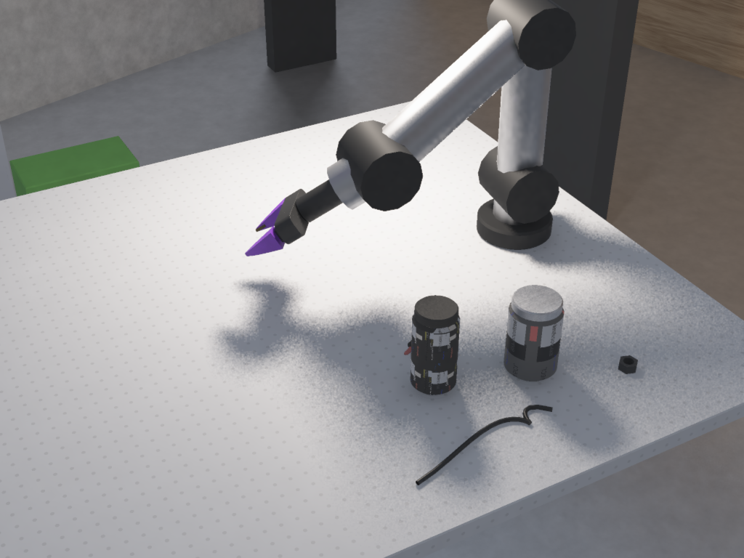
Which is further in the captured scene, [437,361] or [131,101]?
[131,101]

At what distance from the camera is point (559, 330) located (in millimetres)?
1551

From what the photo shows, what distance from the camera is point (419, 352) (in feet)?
5.008

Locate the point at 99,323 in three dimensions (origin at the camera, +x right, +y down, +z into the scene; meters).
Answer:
(-0.426, 0.070, 1.704)

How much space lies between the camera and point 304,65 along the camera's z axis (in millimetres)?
4742

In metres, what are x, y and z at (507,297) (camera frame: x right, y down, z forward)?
(0.219, 0.030, 1.765)

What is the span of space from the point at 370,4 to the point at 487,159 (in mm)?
3664

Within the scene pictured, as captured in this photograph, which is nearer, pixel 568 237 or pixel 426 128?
pixel 426 128

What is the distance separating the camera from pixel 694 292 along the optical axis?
1.779 metres

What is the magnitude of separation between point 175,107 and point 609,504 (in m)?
2.557

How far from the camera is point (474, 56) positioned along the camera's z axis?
1668mm

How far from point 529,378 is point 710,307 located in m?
0.366

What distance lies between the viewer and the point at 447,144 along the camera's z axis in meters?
2.196

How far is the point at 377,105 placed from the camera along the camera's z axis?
4431 millimetres

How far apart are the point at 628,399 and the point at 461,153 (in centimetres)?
76.1

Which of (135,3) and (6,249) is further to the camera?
(135,3)

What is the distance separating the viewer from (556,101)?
353.1 centimetres

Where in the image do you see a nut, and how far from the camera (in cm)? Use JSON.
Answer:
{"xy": [628, 364], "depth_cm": 162.4}
